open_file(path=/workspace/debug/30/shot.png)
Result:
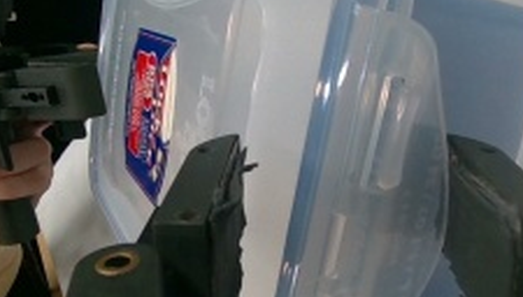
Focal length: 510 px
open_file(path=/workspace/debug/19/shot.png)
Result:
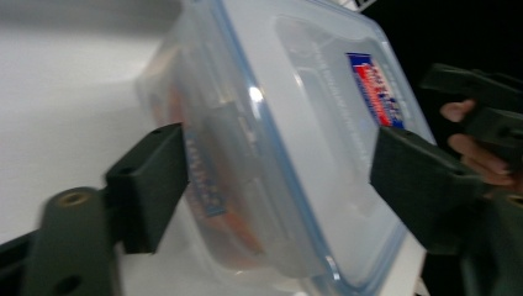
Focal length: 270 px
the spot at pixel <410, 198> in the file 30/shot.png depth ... 8.7 cm
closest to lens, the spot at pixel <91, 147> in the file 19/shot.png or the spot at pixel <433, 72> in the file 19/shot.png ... the spot at pixel <91, 147> in the file 19/shot.png
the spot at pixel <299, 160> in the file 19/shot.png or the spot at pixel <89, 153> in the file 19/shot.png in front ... the spot at pixel <299, 160> in the file 19/shot.png
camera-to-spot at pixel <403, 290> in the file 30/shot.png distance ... 9.4 cm
